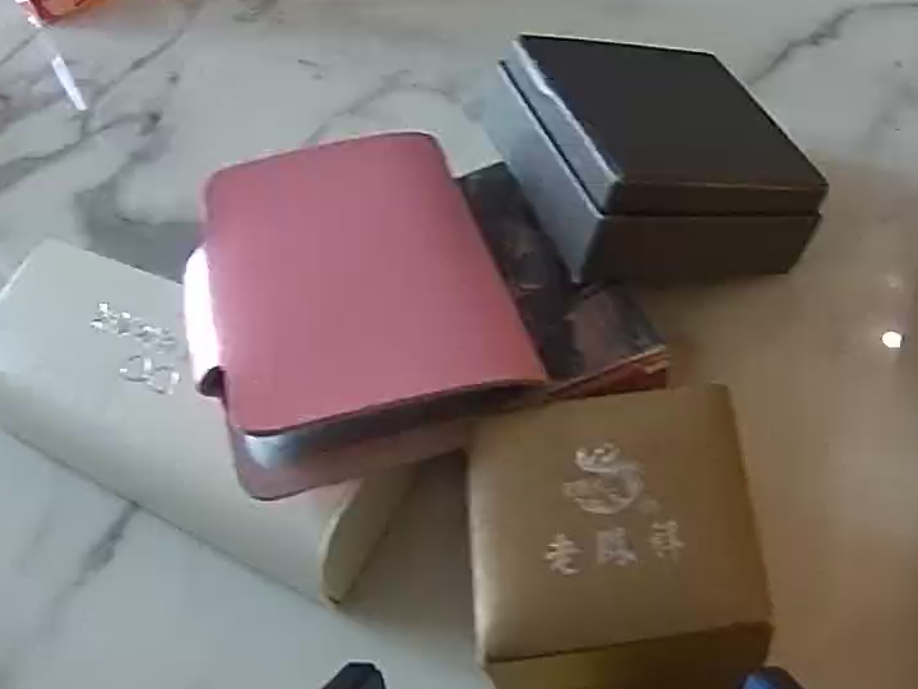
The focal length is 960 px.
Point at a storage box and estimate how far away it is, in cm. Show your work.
Position in the image: (616, 545)
Edges: (473, 568), (757, 533)
Size in the image = sqrt((757 - 473)**2 + (568 - 533)**2) = 286 px
True size ~ 5.6 cm
Depth = focal length * true size / size in the image = 960 * 5.6 / 286 = 18.8 cm
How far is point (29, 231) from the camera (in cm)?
31.9
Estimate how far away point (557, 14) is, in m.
0.343
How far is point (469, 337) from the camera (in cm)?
21.0
